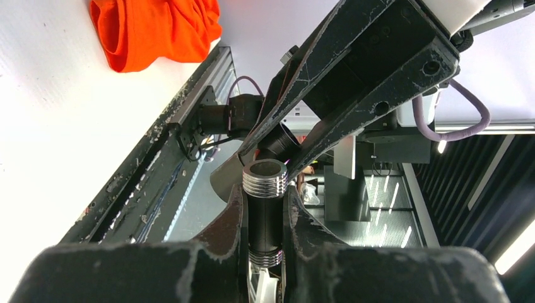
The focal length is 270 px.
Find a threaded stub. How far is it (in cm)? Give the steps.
Location: (264, 172)
Endpoints: (243, 178), (287, 178)
Apparent span = 287 - 243 = 44 px
Real span: about 1.9 cm
Distance from the camera = focal length * real span / apparent span = 270 * 1.9 / 44 = 11.7 cm
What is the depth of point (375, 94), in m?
0.158
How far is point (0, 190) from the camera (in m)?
0.223
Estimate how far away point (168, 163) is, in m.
0.468
